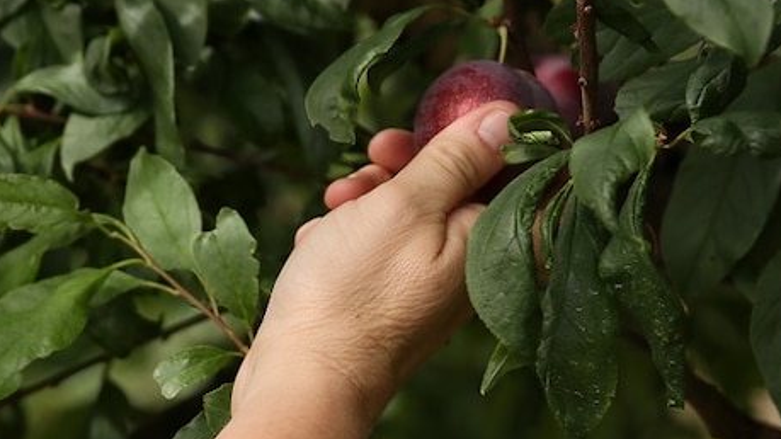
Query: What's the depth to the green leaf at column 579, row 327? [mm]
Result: It's about 841 mm away.
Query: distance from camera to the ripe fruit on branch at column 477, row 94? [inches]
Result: About 36.9 in.
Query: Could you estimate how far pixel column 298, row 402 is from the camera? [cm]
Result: It's roughly 82.3 cm from the lens.
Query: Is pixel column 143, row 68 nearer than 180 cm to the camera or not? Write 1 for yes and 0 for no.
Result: 1
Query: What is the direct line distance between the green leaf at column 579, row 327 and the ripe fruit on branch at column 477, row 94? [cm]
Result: Estimated: 12.8 cm.
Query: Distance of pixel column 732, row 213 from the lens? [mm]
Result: Roughly 979 mm.
